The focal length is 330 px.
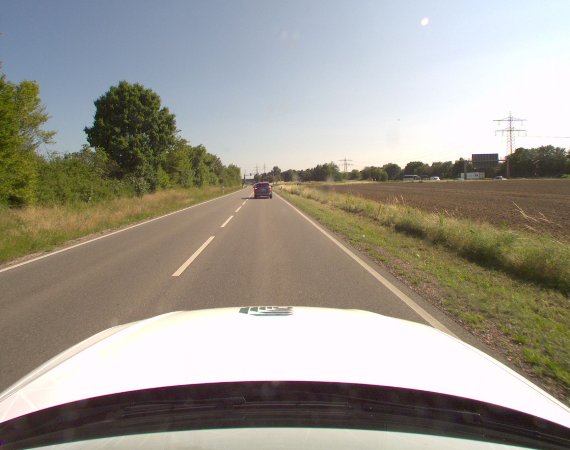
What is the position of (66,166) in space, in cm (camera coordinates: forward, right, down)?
(1613, -1150, -300)

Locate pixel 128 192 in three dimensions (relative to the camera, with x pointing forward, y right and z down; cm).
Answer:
(2084, -1042, -211)

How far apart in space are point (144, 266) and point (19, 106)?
382 inches

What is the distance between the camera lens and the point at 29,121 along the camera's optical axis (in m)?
11.2

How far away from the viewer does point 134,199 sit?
70.4 ft

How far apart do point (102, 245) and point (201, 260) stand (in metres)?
3.40

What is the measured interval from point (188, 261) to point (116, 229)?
6423 mm

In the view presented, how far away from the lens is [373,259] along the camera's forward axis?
21.8 feet

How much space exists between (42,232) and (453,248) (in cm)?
1071

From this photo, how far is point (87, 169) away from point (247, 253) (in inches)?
582

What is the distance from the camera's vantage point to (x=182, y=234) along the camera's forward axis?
32.5ft

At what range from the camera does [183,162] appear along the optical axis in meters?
34.5

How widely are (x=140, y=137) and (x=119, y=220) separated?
411 inches

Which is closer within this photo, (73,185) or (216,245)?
(216,245)

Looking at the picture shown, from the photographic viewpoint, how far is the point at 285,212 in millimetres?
16399

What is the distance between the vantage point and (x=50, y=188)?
13347 mm

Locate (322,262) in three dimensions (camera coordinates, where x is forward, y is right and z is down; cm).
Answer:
(641, 68, 67)

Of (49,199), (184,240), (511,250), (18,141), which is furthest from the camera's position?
(49,199)

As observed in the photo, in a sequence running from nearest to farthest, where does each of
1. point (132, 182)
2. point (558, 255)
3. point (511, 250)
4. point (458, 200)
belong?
point (558, 255)
point (511, 250)
point (132, 182)
point (458, 200)

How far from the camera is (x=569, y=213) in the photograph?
17.7 metres

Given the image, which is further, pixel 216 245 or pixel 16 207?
pixel 16 207

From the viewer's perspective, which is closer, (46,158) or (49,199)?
(49,199)

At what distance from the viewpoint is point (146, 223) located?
12.4 meters
